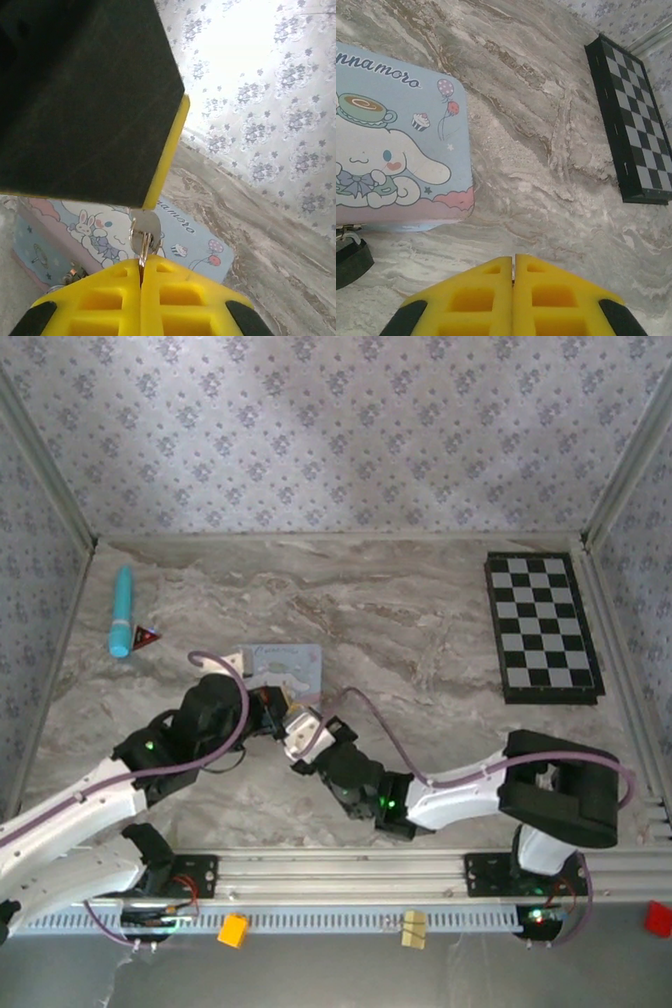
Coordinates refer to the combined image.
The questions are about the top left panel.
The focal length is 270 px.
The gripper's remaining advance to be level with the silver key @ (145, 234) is 0.7 centimeters.
